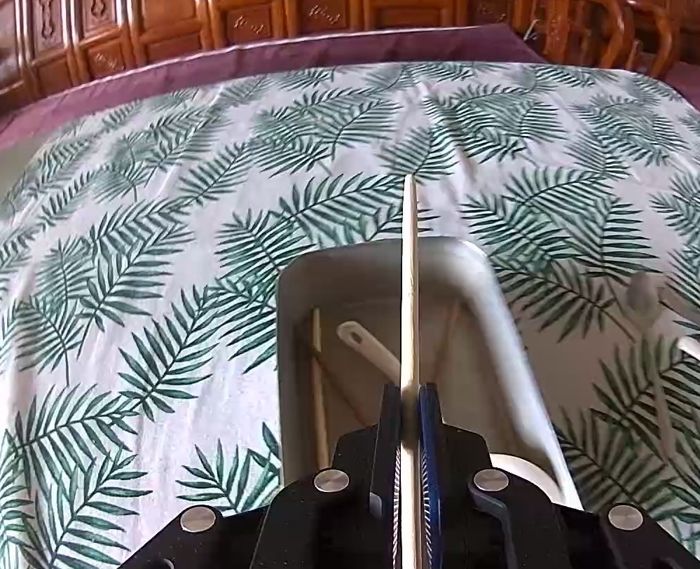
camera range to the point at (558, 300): 11 inches.
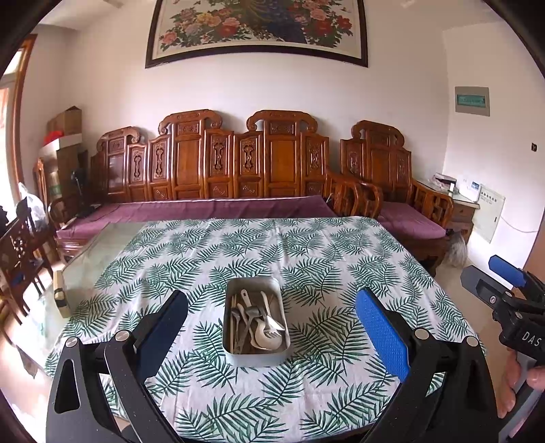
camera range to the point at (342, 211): 47 inches.
